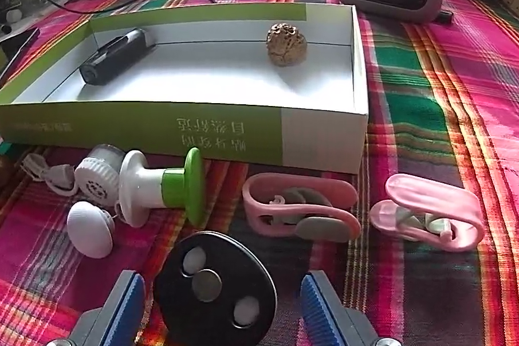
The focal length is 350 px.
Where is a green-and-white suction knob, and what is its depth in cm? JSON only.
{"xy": [147, 189], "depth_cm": 14.4}
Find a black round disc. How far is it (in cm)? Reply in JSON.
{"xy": [236, 287], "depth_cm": 11.2}
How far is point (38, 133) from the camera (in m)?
0.206
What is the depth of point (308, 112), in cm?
14.3
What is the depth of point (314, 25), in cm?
24.5
